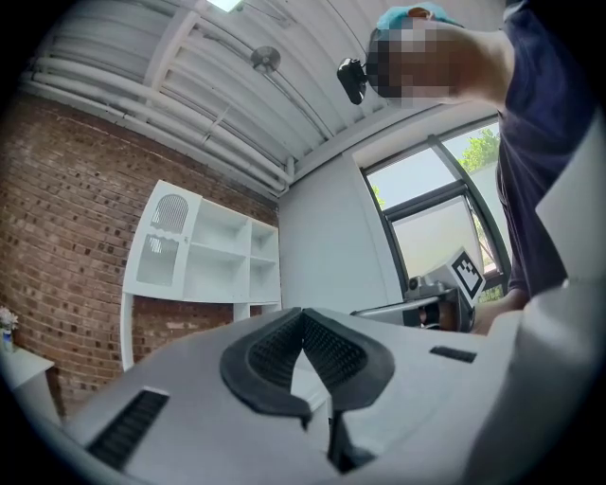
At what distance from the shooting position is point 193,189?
41.81 inches

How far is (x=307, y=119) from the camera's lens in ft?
4.146

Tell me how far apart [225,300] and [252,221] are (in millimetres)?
638

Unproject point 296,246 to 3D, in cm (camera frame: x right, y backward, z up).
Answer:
(-6.3, -152.6, -6.4)

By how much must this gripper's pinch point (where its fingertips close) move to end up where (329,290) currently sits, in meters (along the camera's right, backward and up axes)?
(0.222, -1.050, -0.366)

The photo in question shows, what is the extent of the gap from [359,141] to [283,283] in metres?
1.777

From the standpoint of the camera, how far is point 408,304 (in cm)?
13.1

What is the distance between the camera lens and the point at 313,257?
4.441 ft

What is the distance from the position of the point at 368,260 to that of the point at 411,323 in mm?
994

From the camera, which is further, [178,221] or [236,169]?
[236,169]

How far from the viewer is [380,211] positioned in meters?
1.268

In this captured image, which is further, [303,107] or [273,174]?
[273,174]

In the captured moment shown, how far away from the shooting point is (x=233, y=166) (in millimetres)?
1301

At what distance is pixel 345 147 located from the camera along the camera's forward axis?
4.588ft

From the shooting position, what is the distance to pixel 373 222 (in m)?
1.081

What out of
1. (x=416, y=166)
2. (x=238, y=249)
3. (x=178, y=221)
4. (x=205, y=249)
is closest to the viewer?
(x=178, y=221)

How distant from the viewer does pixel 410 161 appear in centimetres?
128.0

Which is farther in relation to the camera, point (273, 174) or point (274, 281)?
point (273, 174)

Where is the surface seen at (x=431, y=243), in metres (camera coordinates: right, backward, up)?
(1.148, -1.024, -0.028)

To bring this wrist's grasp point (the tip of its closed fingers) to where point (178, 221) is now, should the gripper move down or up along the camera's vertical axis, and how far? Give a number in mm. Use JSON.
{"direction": "up", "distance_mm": 167}

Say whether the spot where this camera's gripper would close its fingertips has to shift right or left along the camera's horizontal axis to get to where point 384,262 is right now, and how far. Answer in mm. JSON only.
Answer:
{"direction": "right", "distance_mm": 593}

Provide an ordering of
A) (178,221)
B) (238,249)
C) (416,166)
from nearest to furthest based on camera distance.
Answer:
(178,221)
(238,249)
(416,166)

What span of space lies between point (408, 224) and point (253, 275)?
1.528 metres

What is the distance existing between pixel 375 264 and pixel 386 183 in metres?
1.014

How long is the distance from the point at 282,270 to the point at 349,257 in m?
0.770

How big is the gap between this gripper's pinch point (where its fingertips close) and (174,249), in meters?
0.950

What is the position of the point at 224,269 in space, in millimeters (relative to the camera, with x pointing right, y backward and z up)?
(-624, -1052, -230)
